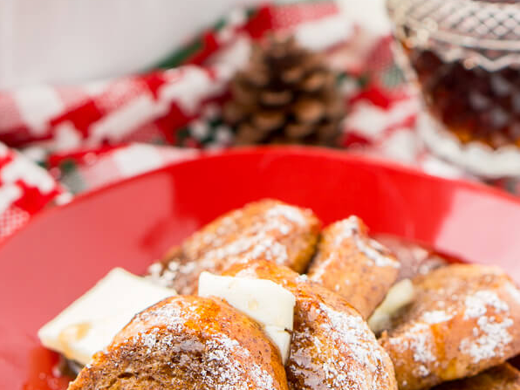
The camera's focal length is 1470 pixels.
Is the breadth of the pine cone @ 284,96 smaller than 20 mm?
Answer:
no
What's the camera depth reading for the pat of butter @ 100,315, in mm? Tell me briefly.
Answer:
Estimated at 437 mm.
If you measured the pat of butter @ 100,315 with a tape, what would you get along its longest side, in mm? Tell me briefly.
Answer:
Roughly 37 mm.
